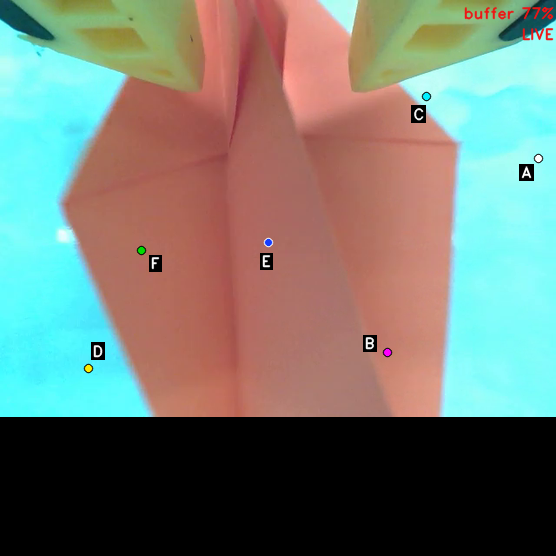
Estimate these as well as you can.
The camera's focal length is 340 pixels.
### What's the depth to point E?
105 millimeters.

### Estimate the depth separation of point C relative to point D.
23 millimeters.

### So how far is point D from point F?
39 millimeters.

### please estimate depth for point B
108 millimeters.

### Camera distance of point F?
105 millimeters.

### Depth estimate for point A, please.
124 millimeters.

